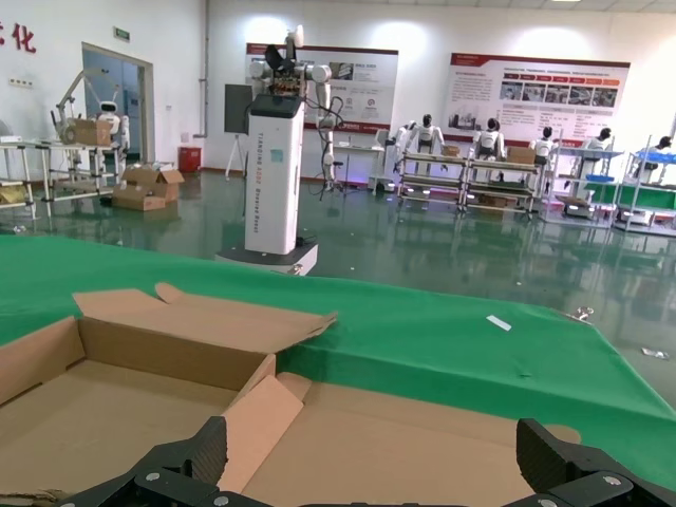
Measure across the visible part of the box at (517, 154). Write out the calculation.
Actual span ≈ 35.2 cm
Endpoints: (508, 153), (534, 157)
Span in pixels = √((534 − 508)² + (157 − 153)²) = 26 px
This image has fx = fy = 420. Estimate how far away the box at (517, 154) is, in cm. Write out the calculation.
Distance from the camera = focal length × actual span ÷ span in pixels = 420 × 35.2 ÷ 26 = 568.6 cm
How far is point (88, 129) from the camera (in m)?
4.62
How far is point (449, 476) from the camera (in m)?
0.36
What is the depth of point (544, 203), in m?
5.89
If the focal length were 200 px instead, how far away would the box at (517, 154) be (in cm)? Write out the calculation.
Distance from the camera = focal length × actual span ÷ span in pixels = 200 × 35.2 ÷ 26 = 270.8 cm
